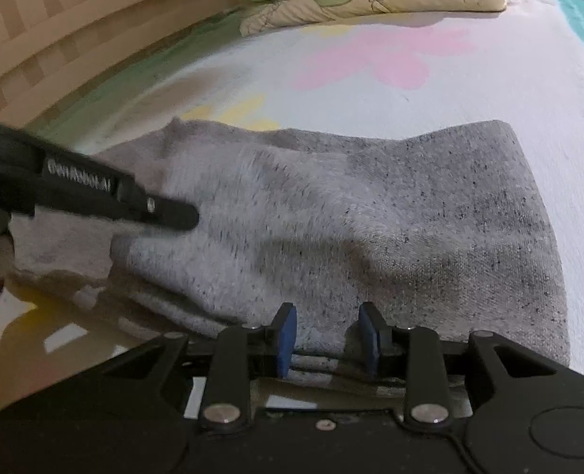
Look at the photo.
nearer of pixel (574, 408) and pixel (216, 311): pixel (574, 408)
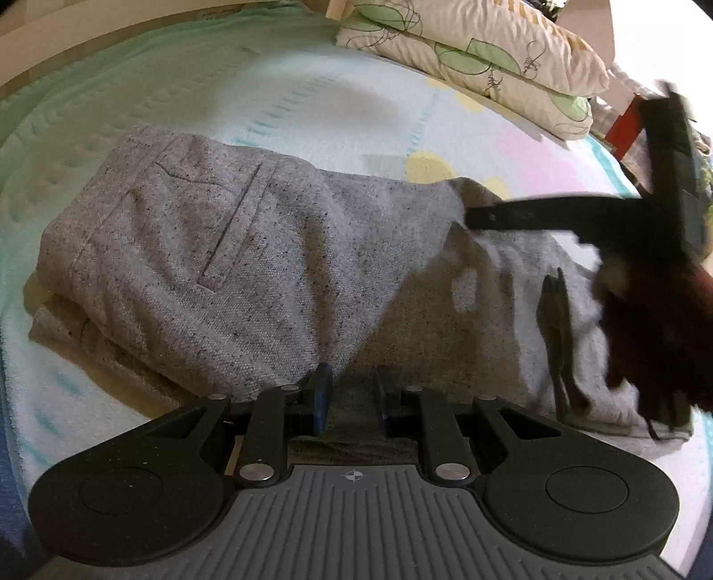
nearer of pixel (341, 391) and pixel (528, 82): pixel (341, 391)
